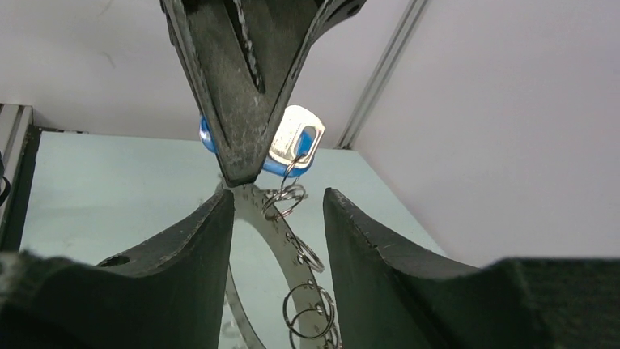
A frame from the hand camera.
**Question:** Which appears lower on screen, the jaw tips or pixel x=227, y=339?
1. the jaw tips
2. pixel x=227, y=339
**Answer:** 2.

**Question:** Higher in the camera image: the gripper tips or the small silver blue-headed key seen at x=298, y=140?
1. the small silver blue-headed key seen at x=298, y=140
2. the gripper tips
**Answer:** 1.

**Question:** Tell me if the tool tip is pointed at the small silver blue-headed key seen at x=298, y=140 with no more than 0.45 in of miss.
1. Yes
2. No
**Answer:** 2.

